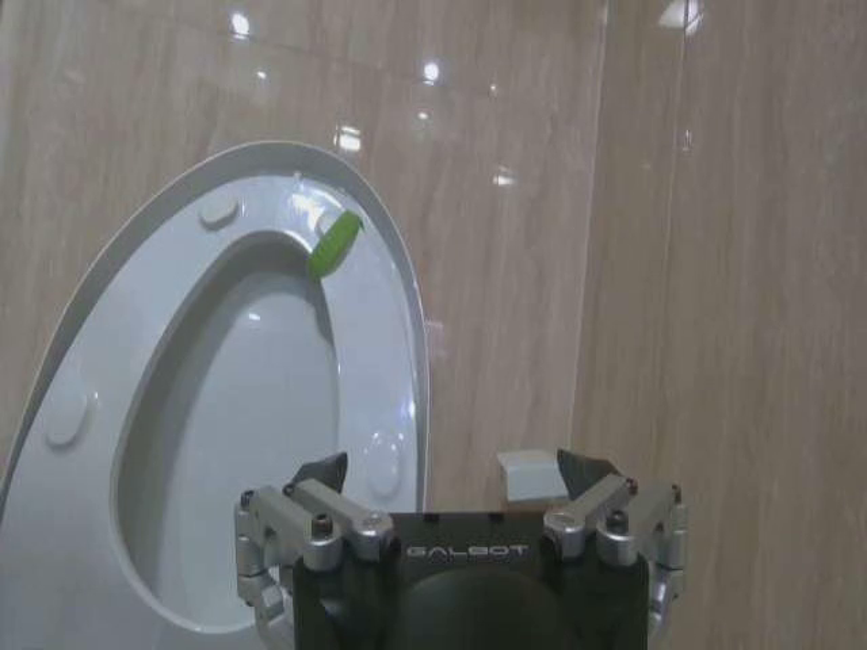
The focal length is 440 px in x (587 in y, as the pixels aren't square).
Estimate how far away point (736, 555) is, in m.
0.40
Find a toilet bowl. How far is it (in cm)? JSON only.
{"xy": [209, 369], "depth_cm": 48.8}
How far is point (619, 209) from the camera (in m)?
0.71
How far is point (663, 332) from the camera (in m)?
0.56
